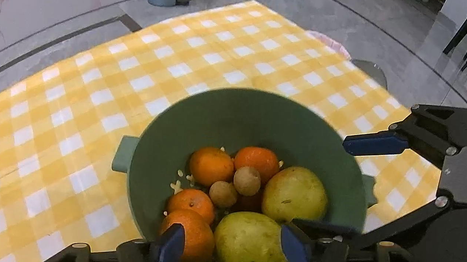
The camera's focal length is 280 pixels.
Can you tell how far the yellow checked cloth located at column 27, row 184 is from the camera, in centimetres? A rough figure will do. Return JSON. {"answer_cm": 25}
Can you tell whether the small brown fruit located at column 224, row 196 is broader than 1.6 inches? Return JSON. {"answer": false}
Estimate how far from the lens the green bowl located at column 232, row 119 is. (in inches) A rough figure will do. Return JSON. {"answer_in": 11}
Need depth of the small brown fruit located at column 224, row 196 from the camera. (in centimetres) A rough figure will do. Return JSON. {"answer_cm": 25}
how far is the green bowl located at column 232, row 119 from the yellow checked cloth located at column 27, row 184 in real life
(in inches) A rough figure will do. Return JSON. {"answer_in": 10}
